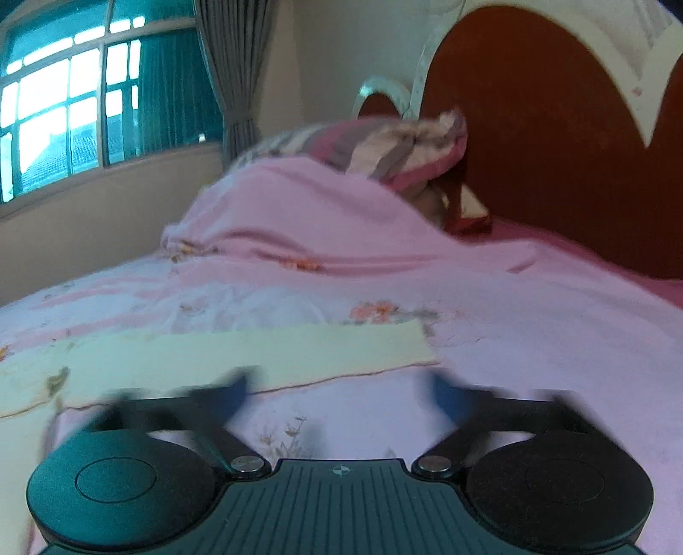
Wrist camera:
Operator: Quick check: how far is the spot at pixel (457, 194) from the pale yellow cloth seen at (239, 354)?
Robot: Around 63.9 cm.
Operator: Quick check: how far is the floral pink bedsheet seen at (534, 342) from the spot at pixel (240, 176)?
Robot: Around 55.2 cm.
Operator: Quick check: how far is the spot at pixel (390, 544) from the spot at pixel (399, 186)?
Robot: Around 59.3 cm.
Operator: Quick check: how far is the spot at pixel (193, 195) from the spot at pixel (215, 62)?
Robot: Around 76.7 cm.
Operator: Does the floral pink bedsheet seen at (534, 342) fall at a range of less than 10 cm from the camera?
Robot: No.
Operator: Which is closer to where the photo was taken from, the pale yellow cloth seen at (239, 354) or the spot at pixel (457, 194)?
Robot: The pale yellow cloth seen at (239, 354).
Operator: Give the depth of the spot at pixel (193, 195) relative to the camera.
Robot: Around 152.6 cm.
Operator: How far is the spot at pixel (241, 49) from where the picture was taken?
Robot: Around 130.4 cm.
